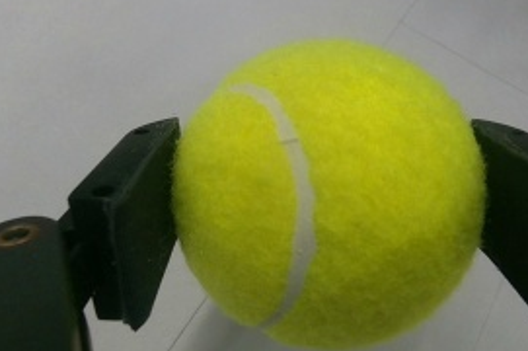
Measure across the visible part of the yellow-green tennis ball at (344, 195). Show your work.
Physical size ≈ 6.9 cm
Endpoints: (174, 195), (484, 195)
Size in pixels = 484 - 174 = 310 px
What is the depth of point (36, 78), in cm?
17.7
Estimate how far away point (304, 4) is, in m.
0.210
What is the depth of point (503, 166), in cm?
9.3
